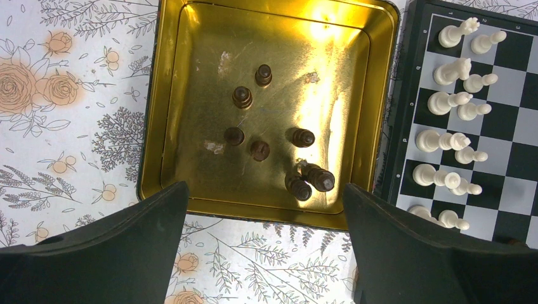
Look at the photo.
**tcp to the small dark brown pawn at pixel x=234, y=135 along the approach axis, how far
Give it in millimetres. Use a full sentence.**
The fingertips would draw level with the small dark brown pawn at pixel x=234, y=135 after a forward move of 70 millimeters.

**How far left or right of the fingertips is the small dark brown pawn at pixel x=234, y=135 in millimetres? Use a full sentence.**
To be in line with the small dark brown pawn at pixel x=234, y=135, the fingertips should slide 27 millimeters to the left.

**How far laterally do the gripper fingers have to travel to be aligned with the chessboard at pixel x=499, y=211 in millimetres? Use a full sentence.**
Seen from the wrist camera, the chessboard at pixel x=499, y=211 is offset from the fingertips by 210 millimeters to the right.

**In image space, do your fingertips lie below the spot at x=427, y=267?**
No.

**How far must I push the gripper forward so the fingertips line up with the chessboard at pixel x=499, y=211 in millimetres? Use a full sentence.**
The chessboard at pixel x=499, y=211 lies ahead of the gripper tips, along the gripper axis, by 36 millimeters.

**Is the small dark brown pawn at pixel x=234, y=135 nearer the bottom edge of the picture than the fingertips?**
No.

